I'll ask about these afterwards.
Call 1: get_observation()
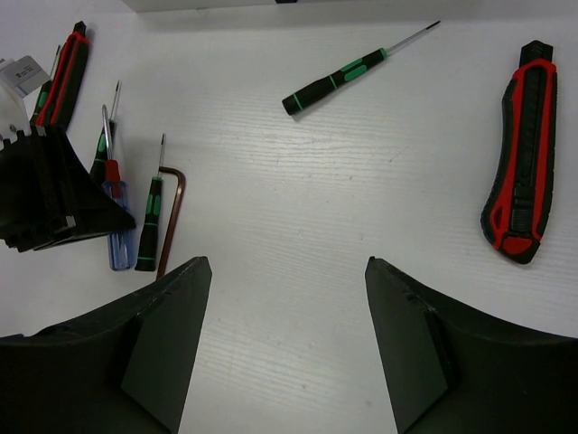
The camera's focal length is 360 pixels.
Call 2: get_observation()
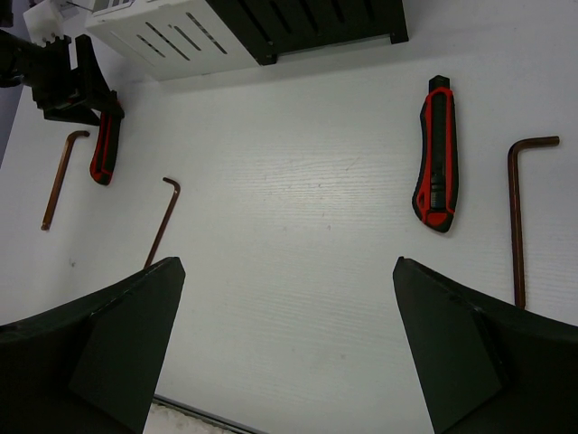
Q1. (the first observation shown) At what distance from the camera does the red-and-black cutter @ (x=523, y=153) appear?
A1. The red-and-black cutter @ (x=523, y=153) sits about 24.6 cm away.

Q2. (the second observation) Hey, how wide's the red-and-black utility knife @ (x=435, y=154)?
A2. About 3.2 cm.

